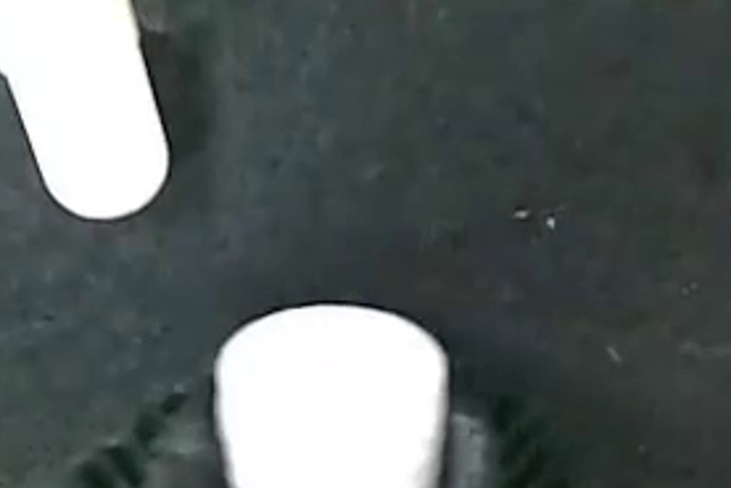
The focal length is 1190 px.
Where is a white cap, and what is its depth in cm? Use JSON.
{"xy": [328, 391], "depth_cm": 11.4}
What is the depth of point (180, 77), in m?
0.112
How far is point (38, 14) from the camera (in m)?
0.102
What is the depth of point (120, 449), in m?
0.114
